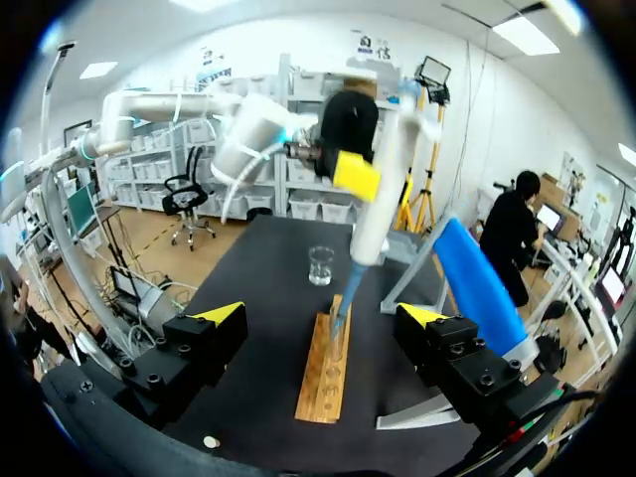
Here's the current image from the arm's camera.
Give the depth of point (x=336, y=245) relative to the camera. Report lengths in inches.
27.9 inches

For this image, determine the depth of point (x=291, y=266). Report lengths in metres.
0.600 metres

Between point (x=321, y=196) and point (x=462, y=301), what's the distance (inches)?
81.7 inches

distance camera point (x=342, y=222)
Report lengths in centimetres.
209.4 centimetres

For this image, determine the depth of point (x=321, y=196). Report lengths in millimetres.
2229 millimetres

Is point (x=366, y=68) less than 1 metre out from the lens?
no

